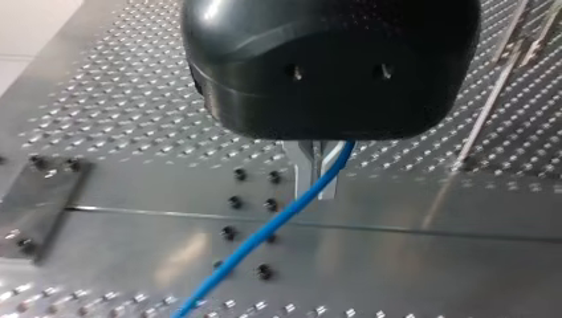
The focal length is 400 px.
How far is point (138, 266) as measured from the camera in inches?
11.21

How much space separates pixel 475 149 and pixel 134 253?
315mm

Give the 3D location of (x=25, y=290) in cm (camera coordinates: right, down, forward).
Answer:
(-17.3, 8.0, 26.9)

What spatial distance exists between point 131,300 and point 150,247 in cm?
4.1

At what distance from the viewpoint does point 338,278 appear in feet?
0.94

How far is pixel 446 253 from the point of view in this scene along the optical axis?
0.30 metres

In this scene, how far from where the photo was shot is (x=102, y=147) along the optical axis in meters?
0.36

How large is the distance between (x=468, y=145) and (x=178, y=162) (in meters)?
0.25

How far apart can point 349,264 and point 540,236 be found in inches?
6.15

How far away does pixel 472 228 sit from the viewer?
320mm

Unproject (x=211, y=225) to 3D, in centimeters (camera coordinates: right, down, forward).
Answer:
(-5.7, 4.2, 31.1)

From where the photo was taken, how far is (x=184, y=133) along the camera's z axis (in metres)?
0.38

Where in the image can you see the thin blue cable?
(265, 232)

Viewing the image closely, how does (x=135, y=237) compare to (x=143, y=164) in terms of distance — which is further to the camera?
(x=143, y=164)

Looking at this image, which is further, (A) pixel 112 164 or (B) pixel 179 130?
(B) pixel 179 130

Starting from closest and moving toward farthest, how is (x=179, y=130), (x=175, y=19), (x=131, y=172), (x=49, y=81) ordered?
(x=131, y=172) → (x=179, y=130) → (x=49, y=81) → (x=175, y=19)

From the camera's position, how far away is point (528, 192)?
0.35 metres

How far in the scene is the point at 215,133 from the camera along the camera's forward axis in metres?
0.38
